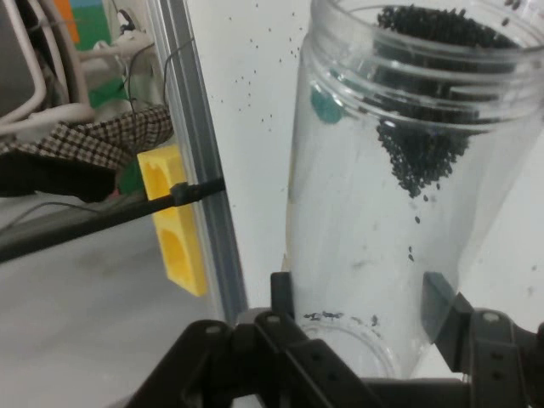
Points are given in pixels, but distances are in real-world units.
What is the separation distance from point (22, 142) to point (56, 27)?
13.65 inches

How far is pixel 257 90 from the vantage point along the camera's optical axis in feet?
2.07

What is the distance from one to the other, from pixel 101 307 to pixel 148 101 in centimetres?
100.7

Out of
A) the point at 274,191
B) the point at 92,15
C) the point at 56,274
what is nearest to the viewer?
the point at 274,191

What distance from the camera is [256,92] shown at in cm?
63.3

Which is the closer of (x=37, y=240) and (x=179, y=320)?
(x=37, y=240)

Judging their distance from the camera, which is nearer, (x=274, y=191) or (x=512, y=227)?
(x=512, y=227)

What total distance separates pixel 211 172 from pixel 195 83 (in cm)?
16.4

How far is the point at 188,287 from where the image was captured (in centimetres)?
110.4

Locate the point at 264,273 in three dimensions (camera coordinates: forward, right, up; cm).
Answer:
(76.0, -1.1, -10.3)

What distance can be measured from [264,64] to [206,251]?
1.658ft

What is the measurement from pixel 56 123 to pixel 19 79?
0.15 meters

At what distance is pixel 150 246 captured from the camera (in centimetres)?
198.8

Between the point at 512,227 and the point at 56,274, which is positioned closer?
the point at 512,227

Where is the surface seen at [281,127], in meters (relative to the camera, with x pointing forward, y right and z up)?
(0.612, 0.012, 0.091)

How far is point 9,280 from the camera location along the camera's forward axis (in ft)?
6.15

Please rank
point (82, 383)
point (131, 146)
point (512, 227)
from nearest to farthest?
point (512, 227), point (82, 383), point (131, 146)

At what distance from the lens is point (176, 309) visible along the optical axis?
1.47m

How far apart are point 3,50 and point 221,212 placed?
0.79m

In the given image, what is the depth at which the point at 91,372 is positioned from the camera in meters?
1.24

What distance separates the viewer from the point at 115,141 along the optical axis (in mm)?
1467

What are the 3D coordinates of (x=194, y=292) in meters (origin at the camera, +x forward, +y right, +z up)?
(1.084, -0.164, -0.187)

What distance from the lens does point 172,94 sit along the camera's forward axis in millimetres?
945
